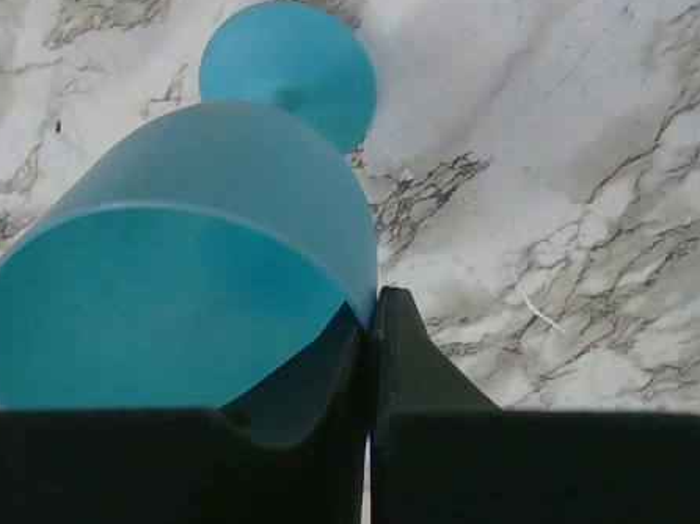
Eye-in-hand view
the depth at the point at (302, 306)? In m, please. Use a full sentence.

The camera sees the point at (302, 306) at a depth of 0.178m.

Depth reading at the point at (592, 463)? In m, please. Use a full sentence.

The camera is separated from the point at (592, 463) by 0.032m.

How much distance separates the camera from the point at (308, 333)? In m, please. Use a full sentence.

The point at (308, 333) is at a depth of 0.174m.

